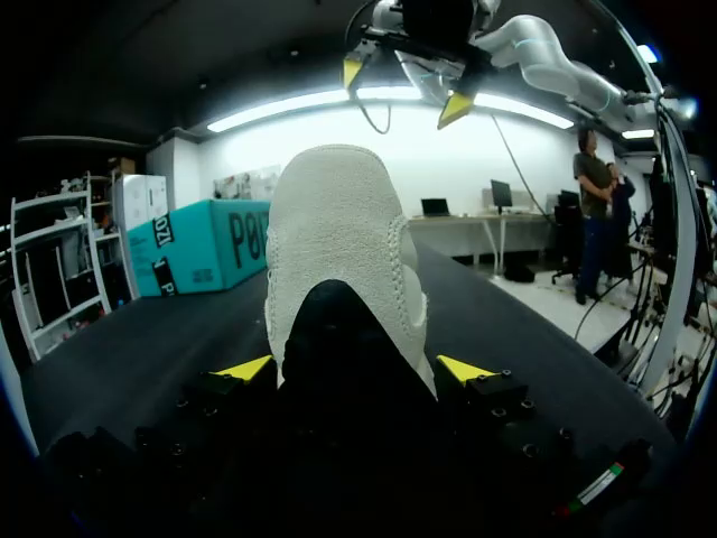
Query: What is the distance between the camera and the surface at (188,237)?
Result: 33 centimetres.
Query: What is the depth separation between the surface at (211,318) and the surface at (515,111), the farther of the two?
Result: 217 centimetres.
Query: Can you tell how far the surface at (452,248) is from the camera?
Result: 323 centimetres.
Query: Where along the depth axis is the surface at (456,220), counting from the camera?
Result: 244 centimetres.
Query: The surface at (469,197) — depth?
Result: 300 centimetres.
